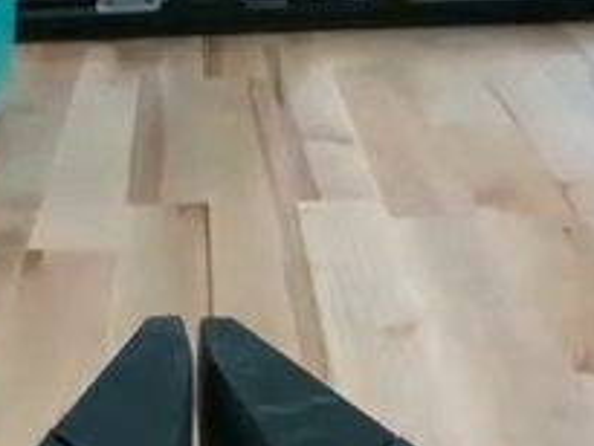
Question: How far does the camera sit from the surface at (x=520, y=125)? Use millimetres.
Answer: 442mm.

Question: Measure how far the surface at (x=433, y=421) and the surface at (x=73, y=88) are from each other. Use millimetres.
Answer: 267mm.

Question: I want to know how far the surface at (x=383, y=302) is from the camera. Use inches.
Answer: 13.0in.

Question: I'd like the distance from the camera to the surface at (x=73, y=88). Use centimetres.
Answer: 46.6cm.

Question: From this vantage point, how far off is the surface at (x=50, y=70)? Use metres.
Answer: 0.484m.

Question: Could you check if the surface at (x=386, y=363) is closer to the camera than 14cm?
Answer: No.

